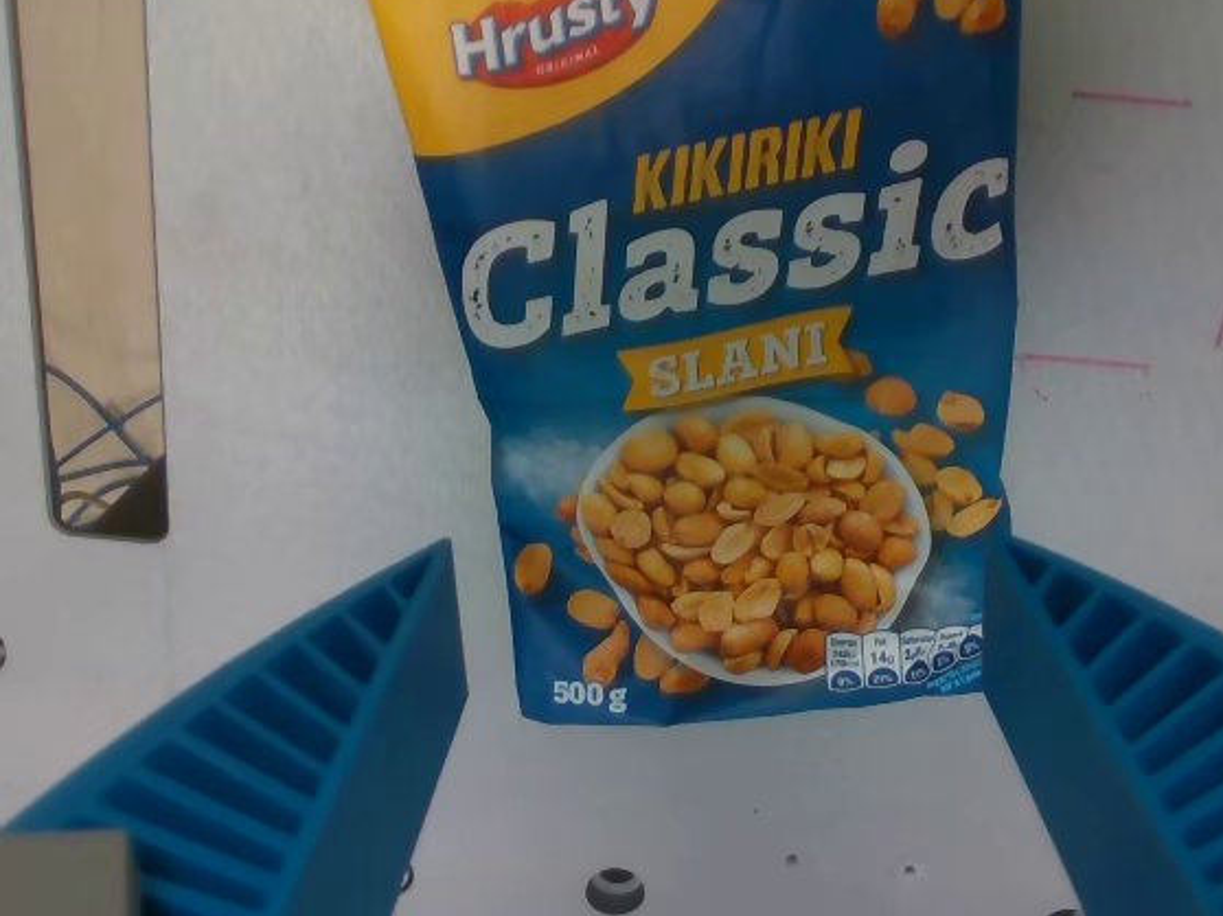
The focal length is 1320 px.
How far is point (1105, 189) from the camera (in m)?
0.330
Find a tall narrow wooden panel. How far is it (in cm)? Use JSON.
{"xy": [95, 218], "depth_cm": 33.1}
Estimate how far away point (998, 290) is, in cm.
29.6
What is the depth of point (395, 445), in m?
0.358
